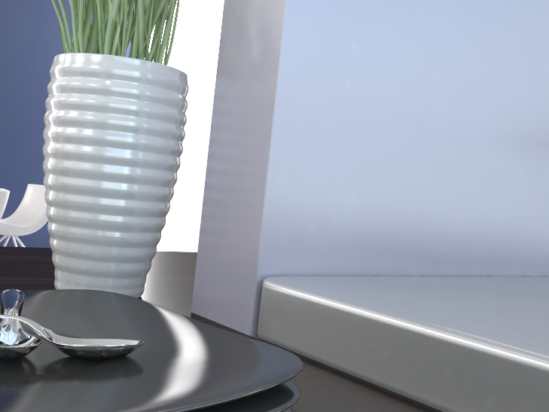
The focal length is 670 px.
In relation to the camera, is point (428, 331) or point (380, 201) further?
point (380, 201)

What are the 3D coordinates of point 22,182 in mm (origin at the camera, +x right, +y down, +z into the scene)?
(-2582, -240, 6746)

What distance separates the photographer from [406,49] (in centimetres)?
70

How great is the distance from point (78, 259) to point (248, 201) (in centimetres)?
19

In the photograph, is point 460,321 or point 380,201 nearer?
point 460,321

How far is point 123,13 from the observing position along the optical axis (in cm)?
70

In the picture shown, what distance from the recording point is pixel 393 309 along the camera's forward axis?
49cm

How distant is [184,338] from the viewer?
14.9 inches

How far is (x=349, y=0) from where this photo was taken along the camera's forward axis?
640 mm

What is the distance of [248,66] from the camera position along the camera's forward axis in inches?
24.8

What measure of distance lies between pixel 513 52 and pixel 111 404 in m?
0.71

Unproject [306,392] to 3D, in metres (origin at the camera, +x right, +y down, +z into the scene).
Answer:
(0.02, 0.12, 0.45)

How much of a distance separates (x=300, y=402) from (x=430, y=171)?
384mm

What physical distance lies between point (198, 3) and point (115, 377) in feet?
23.7

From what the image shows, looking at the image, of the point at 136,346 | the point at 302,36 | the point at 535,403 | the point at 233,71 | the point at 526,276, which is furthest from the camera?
the point at 526,276

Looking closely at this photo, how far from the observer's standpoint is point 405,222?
720 millimetres

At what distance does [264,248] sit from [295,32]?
0.20 metres

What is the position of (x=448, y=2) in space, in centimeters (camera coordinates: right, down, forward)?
(19, -22, 73)

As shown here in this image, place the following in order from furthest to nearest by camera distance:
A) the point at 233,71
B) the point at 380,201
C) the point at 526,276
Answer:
the point at 526,276, the point at 380,201, the point at 233,71

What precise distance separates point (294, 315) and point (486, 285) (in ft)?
0.85

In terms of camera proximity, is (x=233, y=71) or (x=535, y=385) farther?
(x=233, y=71)

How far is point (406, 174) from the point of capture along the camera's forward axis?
71 centimetres

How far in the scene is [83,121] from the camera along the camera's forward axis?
0.64 m
